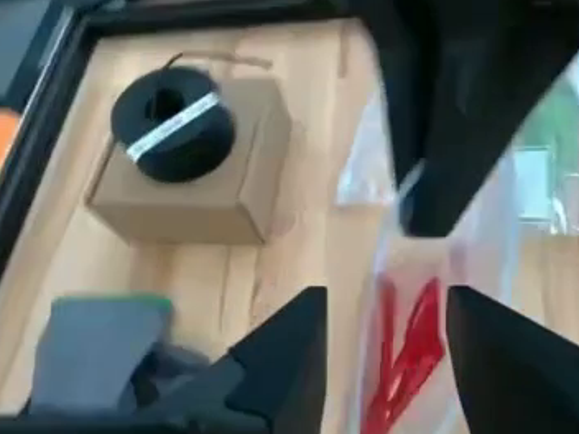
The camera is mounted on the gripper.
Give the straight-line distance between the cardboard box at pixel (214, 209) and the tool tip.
about 22.7 centimetres

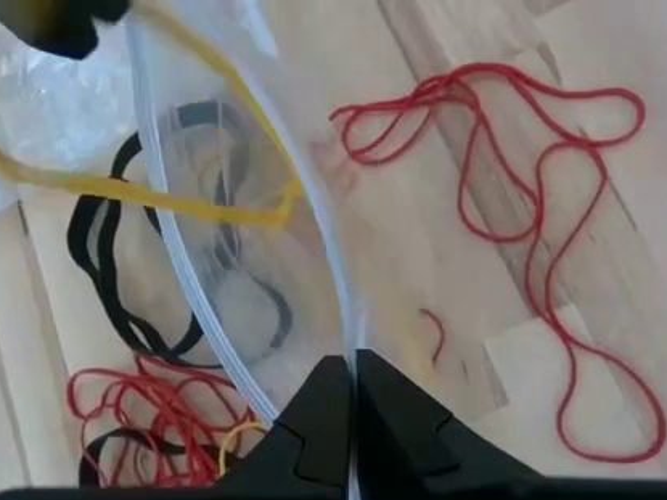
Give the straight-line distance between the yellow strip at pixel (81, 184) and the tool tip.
about 27.0 centimetres

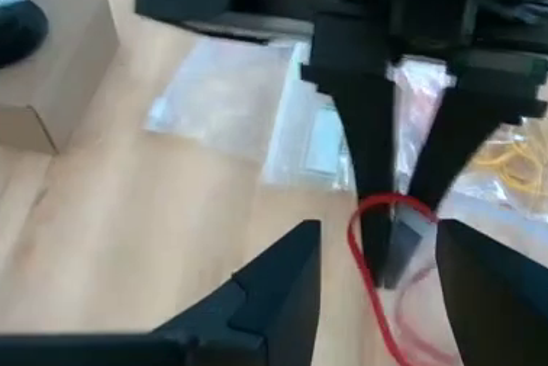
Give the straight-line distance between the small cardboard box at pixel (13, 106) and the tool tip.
about 25.1 centimetres

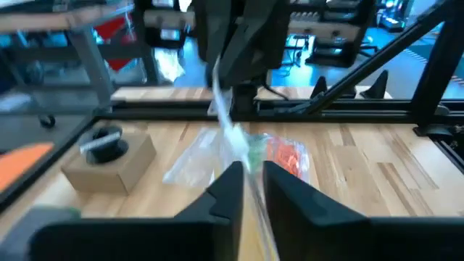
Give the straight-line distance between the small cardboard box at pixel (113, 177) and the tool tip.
about 32.1 centimetres

